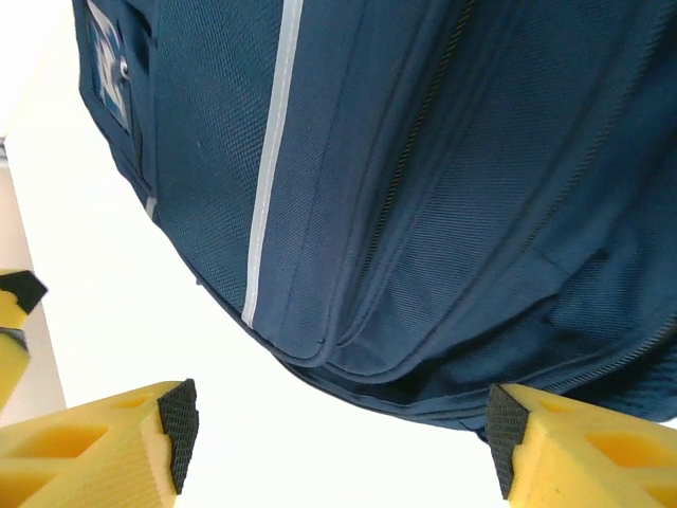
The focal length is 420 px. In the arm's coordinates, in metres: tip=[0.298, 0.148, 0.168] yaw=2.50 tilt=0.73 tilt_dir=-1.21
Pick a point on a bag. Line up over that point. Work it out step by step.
Bag: at (421, 193)
Spot straight below the gripper: (483, 317)
Error right in the picture ≈ -0.006 m
Error up in the picture ≈ 0.049 m
Picture right, in the arm's axes = (cos(yaw), sin(yaw)) = (cos(2.50), sin(2.50)) = (-0.801, 0.598)
Picture up, in the arm's axes = (-sin(yaw), cos(yaw)) = (-0.598, -0.801)
Move = error right × picture right + error up × picture up = -0.006 × (-0.801, 0.598) + 0.049 × (-0.598, -0.801) = (-0.024, -0.043) m
Target = tip + move = (0.298, 0.148) + (-0.024, -0.043) = (0.274, 0.105) m
Length of the move = √((-0.024)² + (-0.043)²) = 0.049 m
Lined up already (within 0.02 m)? 0.049 ≥ 0.02, so no
